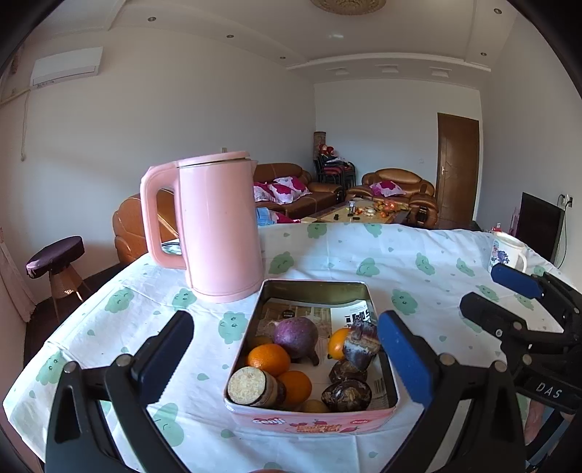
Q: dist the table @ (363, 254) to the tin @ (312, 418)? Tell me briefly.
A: Measured in 3D, the distance from the table @ (363, 254) to the tin @ (312, 418) is 37.2 cm.
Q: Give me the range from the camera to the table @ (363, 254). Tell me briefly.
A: The range from the camera to the table @ (363, 254) is 45.6 cm.
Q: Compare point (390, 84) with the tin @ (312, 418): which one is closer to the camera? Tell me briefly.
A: Of point (390, 84) and the tin @ (312, 418), nearest the camera position is the tin @ (312, 418).
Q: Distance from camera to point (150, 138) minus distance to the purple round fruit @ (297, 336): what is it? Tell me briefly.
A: Behind the purple round fruit @ (297, 336), at a greater camera distance, sits point (150, 138), by 165.0 cm.
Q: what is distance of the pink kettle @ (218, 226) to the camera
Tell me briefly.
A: From where the picture was taken, the pink kettle @ (218, 226) is about 31.0 cm away.
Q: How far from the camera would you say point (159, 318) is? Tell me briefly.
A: Relative to the camera, point (159, 318) sits at a depth of 29.6 cm.
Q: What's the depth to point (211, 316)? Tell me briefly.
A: Point (211, 316) has a depth from the camera of 31.1 cm.
